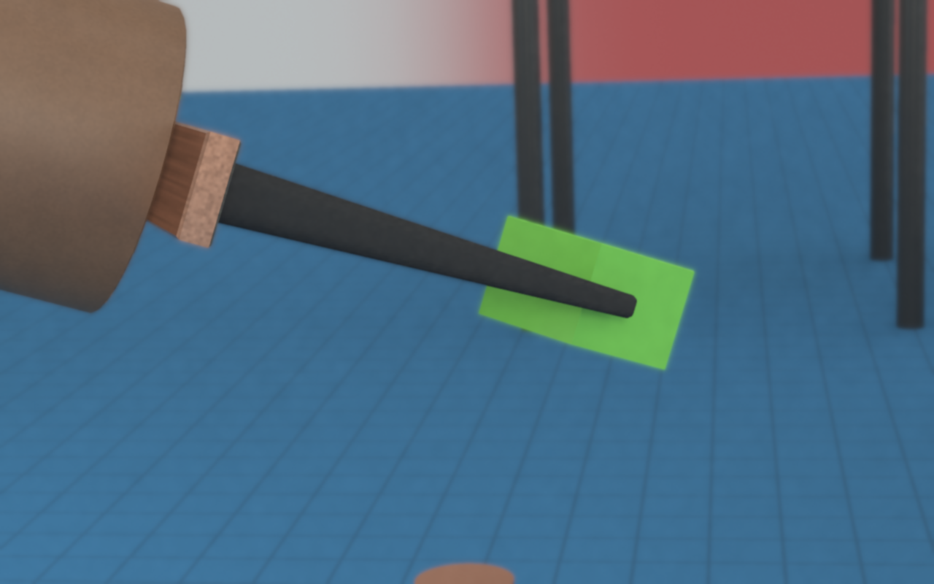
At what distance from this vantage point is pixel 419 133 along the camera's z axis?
3.832 meters

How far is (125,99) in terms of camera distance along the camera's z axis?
331 millimetres

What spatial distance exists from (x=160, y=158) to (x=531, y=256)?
0.082 m

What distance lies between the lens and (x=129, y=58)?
0.334 m

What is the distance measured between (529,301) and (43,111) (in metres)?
0.104

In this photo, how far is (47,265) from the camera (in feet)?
1.109

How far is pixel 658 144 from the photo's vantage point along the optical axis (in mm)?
3511

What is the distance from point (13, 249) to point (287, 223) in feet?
0.159

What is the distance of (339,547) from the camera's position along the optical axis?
134.5cm

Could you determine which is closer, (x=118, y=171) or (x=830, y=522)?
(x=118, y=171)

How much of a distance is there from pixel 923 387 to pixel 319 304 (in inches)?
28.97

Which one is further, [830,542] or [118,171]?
[830,542]

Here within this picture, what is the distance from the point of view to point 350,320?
209.5 cm

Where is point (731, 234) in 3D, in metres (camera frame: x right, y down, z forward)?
(0.345, -0.075, 2.543)

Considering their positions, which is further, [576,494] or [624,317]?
[576,494]

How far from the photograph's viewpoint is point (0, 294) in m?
2.312

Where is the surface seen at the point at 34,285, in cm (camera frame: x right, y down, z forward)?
(-7.6, -0.1, 34.4)

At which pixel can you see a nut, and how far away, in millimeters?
(602, 268), 374 millimeters
